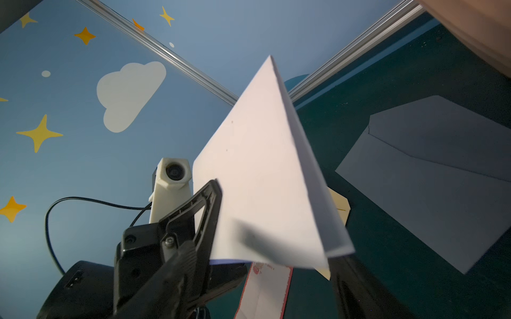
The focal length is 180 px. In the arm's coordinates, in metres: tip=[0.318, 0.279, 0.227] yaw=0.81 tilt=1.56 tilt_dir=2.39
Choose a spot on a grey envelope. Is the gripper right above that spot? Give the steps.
Grey envelope: at (442, 193)
Where the gripper would land: (256, 252)
Error right in the image ≈ 0.086 m
Error up in the image ≈ 0.107 m
Image right, in the arm's axes = (cos(yaw), sin(yaw)) = (cos(0.81), sin(0.81)) = (0.689, 0.724)
Image up, in the arm's axes = (-sin(yaw), cos(yaw)) = (-0.724, 0.689)
Move = error right × image right + error up × image up = 0.086 × (0.689, 0.724) + 0.107 × (-0.724, 0.689) = (-0.018, 0.136) m
Goal = tip + move = (0.318, 0.279) + (-0.018, 0.136) = (0.300, 0.415) m
Distance to move = √((-0.018)² + 0.136²) = 0.137 m
Lined up (within 0.02 m)? 0.137 ≥ 0.02, so no
